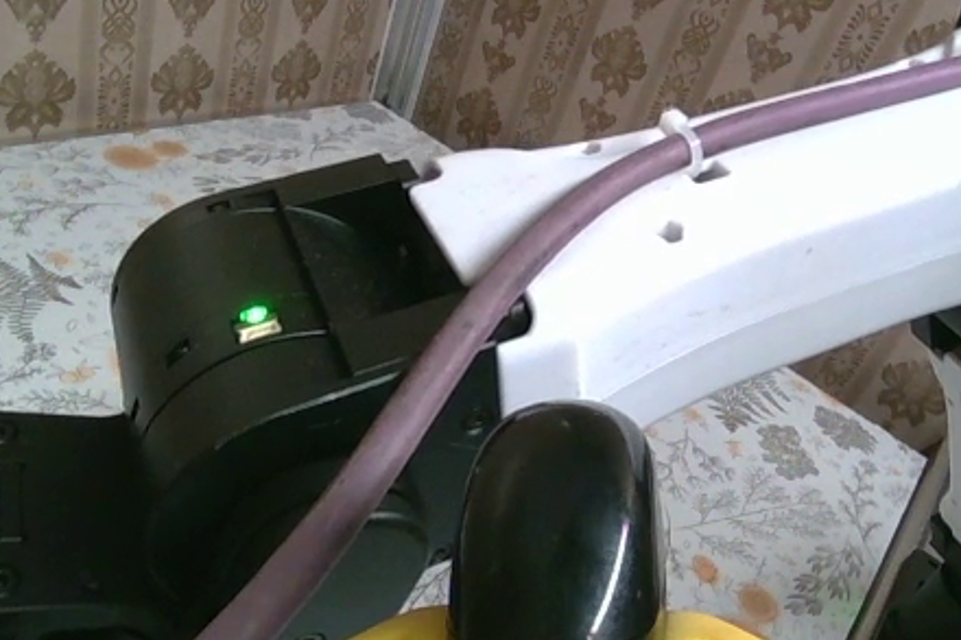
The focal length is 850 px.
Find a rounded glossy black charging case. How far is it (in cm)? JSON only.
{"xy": [555, 566], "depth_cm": 7.5}
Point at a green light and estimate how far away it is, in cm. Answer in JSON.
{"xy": [254, 320], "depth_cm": 14.8}
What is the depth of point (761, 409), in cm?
73.6
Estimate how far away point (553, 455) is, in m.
0.08
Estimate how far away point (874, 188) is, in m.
0.18
